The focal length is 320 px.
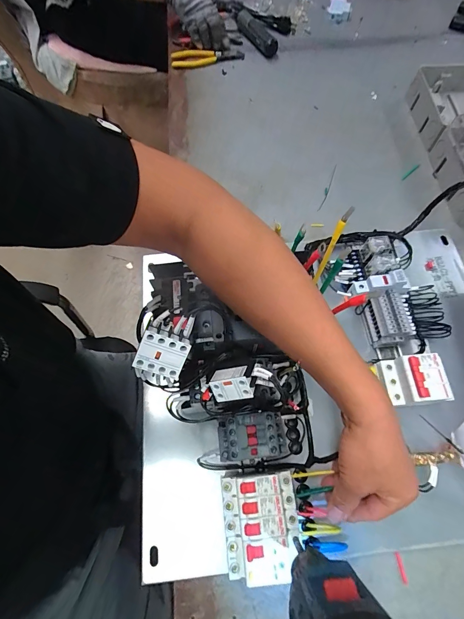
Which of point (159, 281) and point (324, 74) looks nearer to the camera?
point (159, 281)

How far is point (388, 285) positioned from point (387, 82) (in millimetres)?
543

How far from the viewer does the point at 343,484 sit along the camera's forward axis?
314 millimetres

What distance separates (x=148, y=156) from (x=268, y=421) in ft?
0.92

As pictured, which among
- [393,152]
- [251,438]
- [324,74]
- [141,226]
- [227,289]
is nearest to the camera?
[141,226]

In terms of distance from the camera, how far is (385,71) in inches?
27.61

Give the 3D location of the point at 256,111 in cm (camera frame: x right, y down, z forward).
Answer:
(5.3, -42.0, 67.9)

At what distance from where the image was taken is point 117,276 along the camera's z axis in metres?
1.22

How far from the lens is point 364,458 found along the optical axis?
0.959 ft

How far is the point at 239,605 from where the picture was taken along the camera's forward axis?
35.3cm

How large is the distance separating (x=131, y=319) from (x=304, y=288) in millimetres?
974

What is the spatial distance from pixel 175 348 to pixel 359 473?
20.8cm

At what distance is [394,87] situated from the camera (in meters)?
0.68

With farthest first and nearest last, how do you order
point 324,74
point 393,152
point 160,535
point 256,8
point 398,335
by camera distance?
point 256,8 → point 324,74 → point 393,152 → point 398,335 → point 160,535

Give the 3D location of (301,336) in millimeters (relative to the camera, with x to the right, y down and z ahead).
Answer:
(61, 24, 280)

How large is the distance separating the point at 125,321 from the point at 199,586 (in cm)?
90.1

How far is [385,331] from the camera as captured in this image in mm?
420

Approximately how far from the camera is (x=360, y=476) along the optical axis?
298 mm

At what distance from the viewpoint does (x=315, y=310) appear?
0.908 feet

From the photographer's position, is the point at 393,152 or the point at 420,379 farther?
the point at 393,152

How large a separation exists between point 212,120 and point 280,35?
0.29m

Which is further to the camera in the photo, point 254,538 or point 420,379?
point 420,379

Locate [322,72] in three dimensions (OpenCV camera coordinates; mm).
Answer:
(203, -531, 718)
